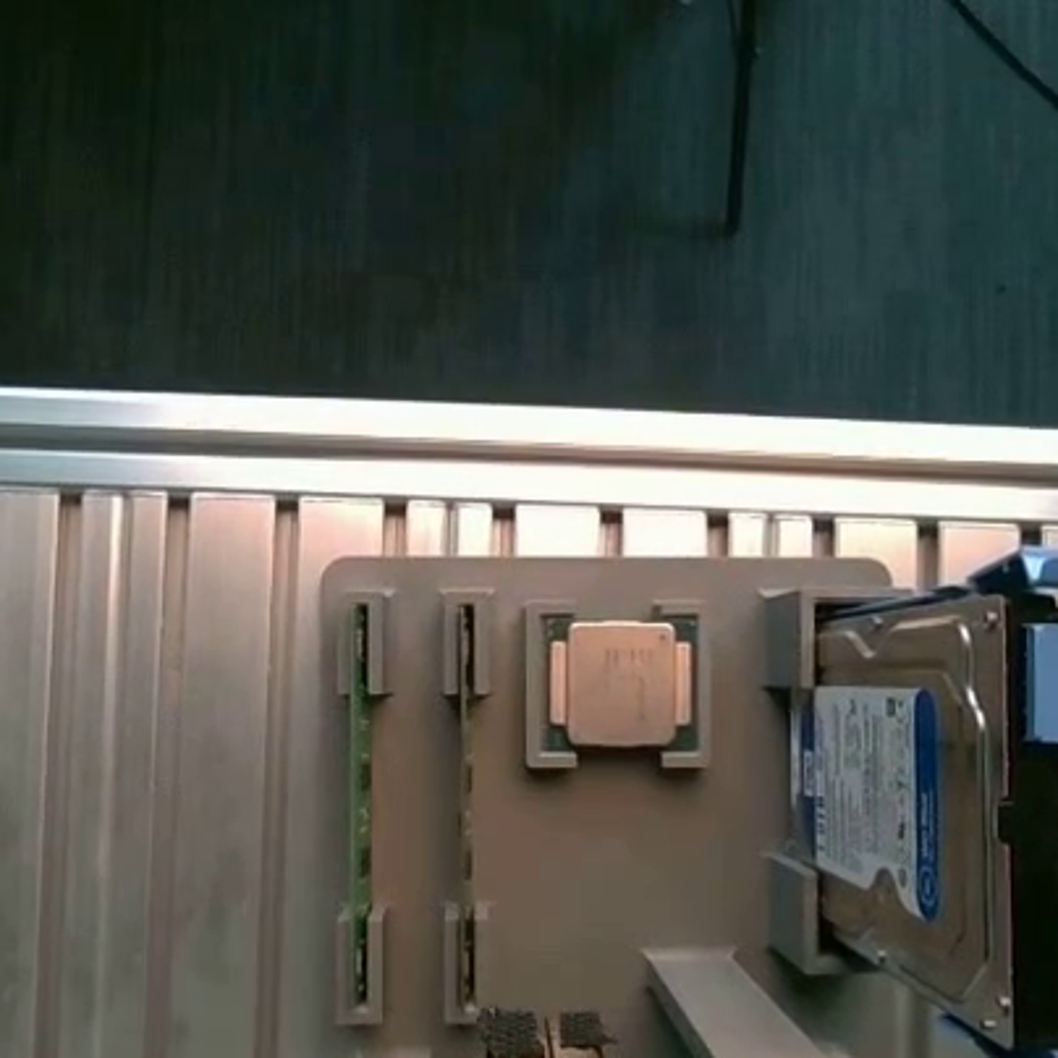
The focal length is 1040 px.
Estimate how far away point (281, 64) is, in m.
1.256
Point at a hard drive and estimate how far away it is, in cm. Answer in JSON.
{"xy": [949, 721], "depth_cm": 25.0}
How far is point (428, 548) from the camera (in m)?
0.382
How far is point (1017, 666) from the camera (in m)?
0.227
